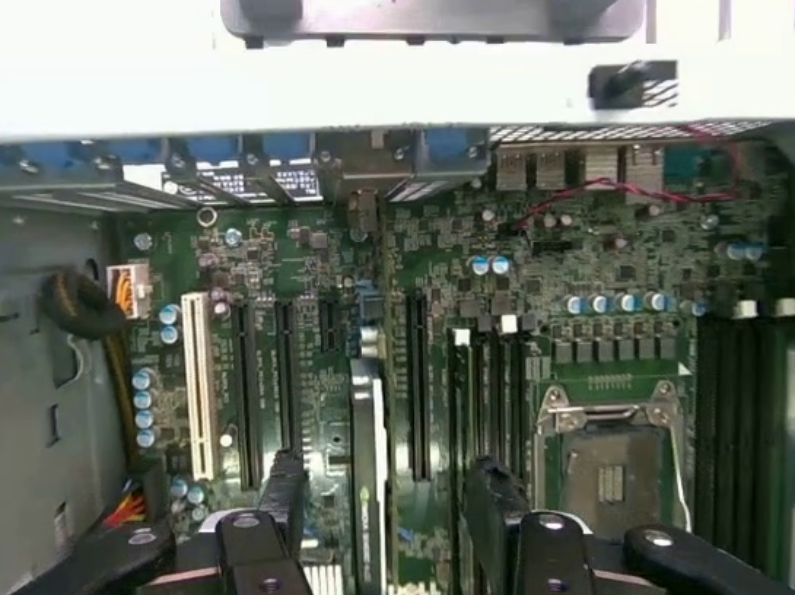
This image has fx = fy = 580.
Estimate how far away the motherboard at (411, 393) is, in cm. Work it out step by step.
Actual size: about 27.5 cm
Edges: (135, 421), (700, 365)
Size in the image = sqrt((700 - 135)^2 + (421 - 365)^2) = 568 px
Distance from the camera = focal length * actual size / size in the image = 580 * 27.5 / 568 = 28.1 cm
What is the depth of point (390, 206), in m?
0.270
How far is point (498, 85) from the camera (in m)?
0.120
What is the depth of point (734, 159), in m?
0.256
